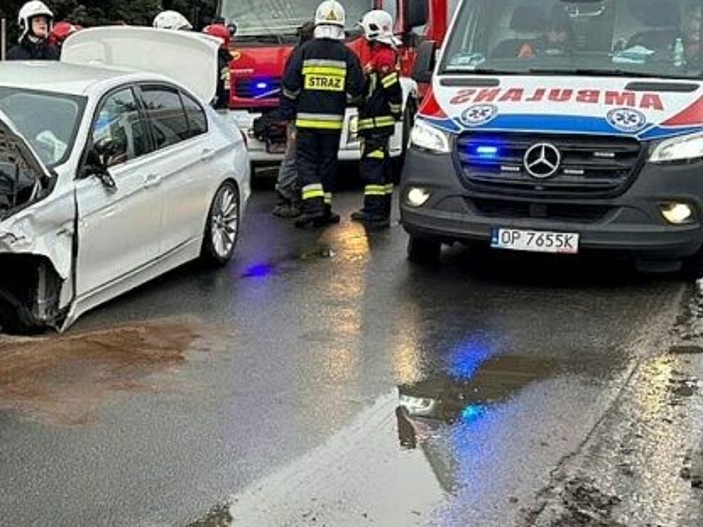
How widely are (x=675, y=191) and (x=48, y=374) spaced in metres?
4.59

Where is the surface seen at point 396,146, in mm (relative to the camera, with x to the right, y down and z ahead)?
(495, -1371, 14711)

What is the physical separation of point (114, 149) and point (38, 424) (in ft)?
9.22

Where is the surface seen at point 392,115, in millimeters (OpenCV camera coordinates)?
(399, -1517, 12921)

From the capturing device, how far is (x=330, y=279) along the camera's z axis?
30.9ft

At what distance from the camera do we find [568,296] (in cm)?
907

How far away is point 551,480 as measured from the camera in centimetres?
525

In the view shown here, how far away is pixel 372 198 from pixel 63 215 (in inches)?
223

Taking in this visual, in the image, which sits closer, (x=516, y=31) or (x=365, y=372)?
(x=365, y=372)

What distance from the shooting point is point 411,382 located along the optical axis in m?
6.66

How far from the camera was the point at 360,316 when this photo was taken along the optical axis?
817 cm

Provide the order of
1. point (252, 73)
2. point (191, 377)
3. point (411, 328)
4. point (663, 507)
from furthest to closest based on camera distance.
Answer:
1. point (252, 73)
2. point (411, 328)
3. point (191, 377)
4. point (663, 507)

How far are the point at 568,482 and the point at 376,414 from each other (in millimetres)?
1118

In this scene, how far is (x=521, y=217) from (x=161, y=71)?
224 inches

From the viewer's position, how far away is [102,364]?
669 cm

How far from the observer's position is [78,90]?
26.1 ft

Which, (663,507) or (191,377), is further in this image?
(191,377)

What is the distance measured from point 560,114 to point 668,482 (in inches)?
158

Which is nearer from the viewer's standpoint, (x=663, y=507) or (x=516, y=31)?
(x=663, y=507)

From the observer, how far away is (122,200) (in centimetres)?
785

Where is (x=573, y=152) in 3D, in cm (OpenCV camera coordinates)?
(150, -75, 881)

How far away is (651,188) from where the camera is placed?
8776 millimetres

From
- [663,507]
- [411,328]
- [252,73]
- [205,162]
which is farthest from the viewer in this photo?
[252,73]
